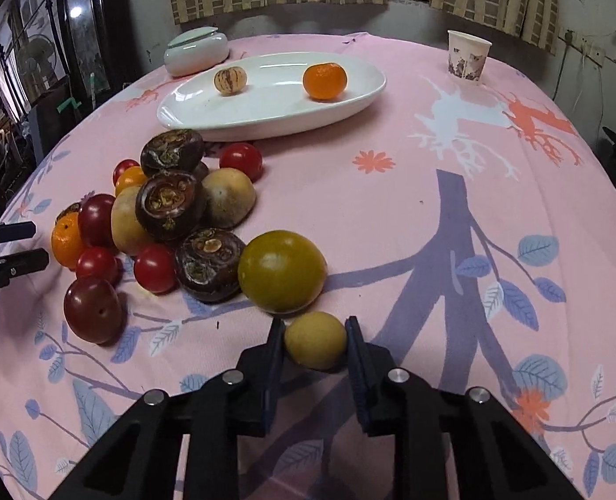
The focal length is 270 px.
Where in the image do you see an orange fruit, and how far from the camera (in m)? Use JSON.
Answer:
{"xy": [325, 81], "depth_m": 0.233}

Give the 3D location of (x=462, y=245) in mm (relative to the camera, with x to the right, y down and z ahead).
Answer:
(96, -3, 149)

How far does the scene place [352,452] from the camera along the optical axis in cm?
9.1

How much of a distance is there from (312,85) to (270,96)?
0.210ft

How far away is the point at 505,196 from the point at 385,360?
0.17 meters

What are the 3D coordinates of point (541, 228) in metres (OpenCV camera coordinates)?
(0.175, -0.017, 0.146)

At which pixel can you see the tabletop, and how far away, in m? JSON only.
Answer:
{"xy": [408, 217], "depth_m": 0.165}

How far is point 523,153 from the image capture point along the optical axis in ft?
0.64

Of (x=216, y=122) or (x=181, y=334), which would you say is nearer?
(x=181, y=334)

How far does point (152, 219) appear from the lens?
5.02 inches

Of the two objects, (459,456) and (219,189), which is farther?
(219,189)

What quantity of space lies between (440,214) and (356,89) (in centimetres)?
19.8

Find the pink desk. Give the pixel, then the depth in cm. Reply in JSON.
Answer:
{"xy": [474, 217], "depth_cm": 16.1}

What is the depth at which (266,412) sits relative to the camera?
2.71 inches

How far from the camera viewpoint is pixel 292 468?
8.8cm

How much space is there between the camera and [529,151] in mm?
196

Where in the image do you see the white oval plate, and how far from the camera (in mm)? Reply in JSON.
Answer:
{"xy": [276, 107], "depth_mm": 258}

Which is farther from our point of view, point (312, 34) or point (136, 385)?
point (312, 34)

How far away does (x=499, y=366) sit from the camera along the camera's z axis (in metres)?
0.10

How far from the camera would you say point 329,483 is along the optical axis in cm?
8.3

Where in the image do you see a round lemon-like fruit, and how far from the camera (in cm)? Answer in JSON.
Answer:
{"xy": [316, 340], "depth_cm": 10.4}

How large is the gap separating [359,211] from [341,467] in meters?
0.14
